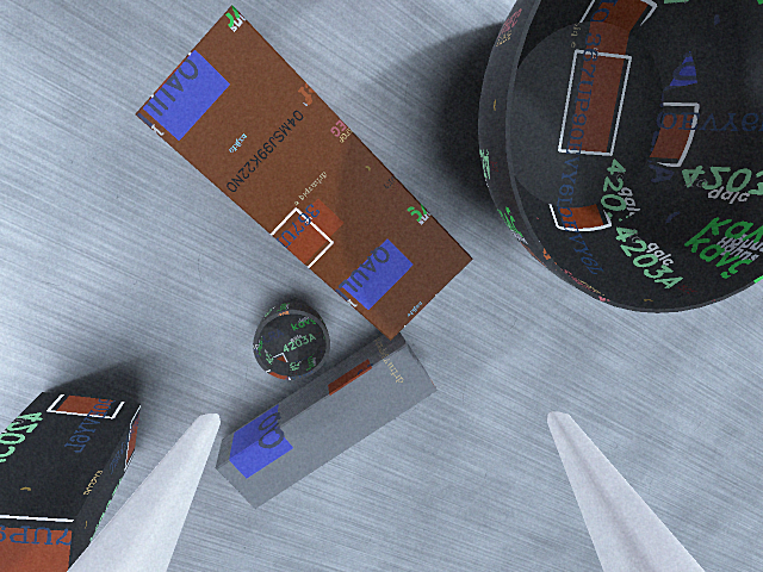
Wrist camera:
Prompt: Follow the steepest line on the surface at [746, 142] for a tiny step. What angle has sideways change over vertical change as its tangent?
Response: 25°

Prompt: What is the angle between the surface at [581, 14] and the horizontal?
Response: 47°

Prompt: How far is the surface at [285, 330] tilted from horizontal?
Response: 0°

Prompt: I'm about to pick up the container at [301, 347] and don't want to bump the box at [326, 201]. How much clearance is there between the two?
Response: 0.7 in

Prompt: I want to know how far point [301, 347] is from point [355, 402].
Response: 1.6 in

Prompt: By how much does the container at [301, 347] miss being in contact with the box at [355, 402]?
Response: 0.4 in

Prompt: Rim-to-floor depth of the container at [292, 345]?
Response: 0.5 in

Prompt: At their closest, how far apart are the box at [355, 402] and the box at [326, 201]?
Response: 0.3 in

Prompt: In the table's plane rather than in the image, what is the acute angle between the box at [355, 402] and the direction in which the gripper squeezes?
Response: 31°

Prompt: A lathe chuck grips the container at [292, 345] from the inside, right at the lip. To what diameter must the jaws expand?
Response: 1.3 in

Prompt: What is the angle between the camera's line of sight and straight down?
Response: 20°

